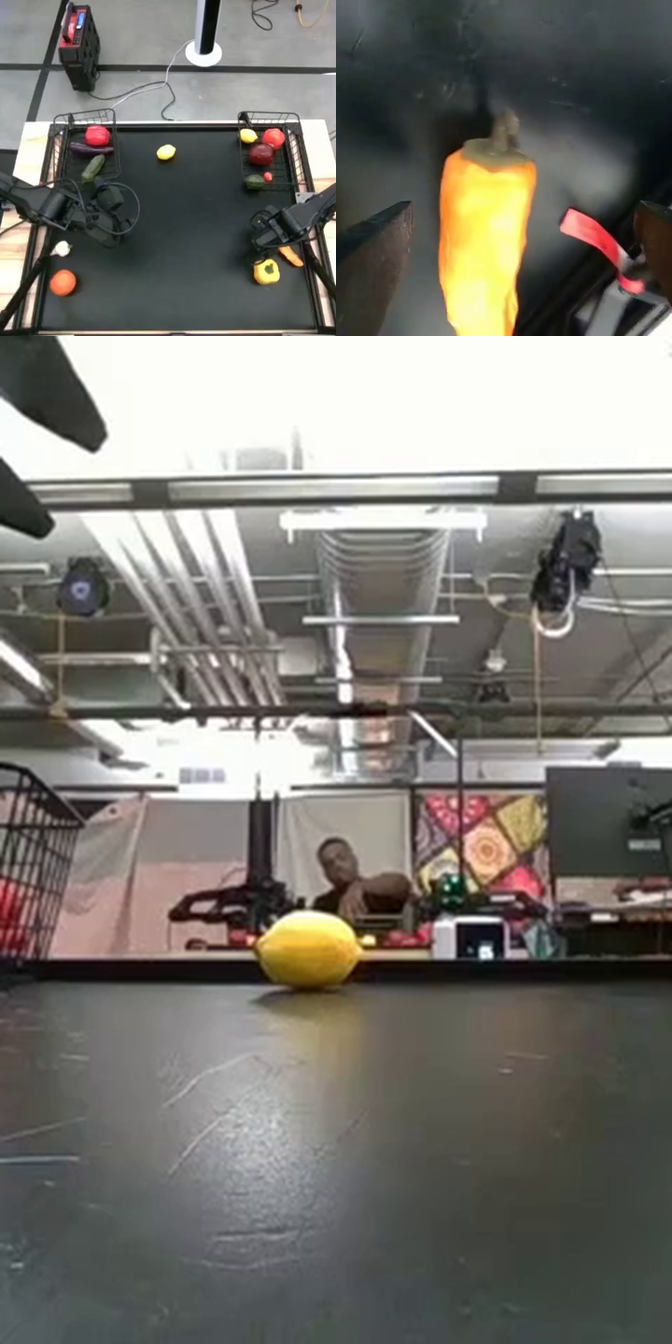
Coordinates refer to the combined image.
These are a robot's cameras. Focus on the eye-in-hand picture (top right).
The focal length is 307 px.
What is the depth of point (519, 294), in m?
0.185
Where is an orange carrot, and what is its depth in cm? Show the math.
Pixel: (484, 237)
Opposite edges: (440, 221), (527, 223)
Size in pixels = sqrt((527 - 440)^2 + (223 - 221)^2) = 87 px
True size: about 3.5 cm
Distance from the camera = focal length * true size / size in pixels = 307 * 3.5 / 87 = 12.4 cm
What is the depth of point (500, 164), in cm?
11.3
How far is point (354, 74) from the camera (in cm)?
11.7
